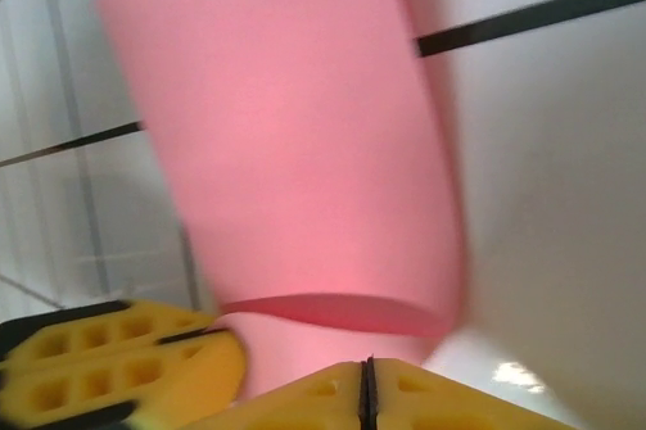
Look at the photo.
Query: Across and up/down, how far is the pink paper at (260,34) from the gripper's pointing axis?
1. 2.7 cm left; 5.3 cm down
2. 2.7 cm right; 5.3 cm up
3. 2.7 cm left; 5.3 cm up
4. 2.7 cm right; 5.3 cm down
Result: 3. 2.7 cm left; 5.3 cm up
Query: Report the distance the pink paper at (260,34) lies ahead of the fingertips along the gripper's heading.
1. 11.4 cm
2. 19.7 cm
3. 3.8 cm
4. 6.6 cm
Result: 4. 6.6 cm
